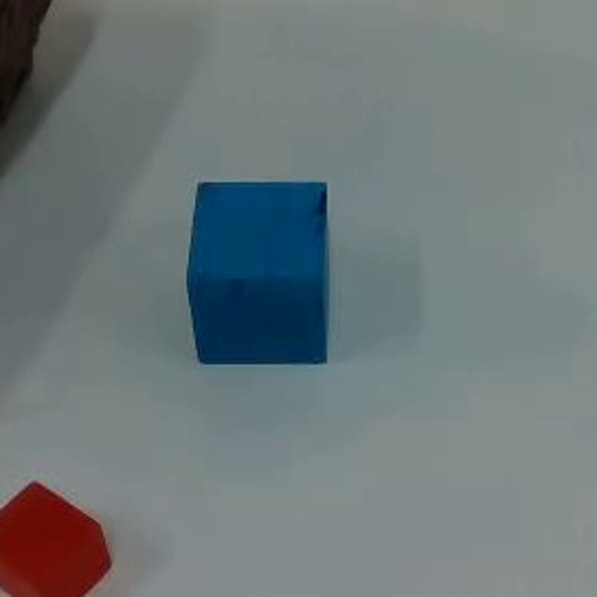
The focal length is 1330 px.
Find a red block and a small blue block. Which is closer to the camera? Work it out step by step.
Red block: pixel (42, 549), depth ≈ 42.7 cm
Small blue block: pixel (257, 268), depth ≈ 47.1 cm
Compare the depths: 42.7 < 47.1
Answer: red block
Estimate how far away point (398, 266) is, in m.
0.543
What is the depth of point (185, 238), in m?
0.554
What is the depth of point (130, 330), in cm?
52.1
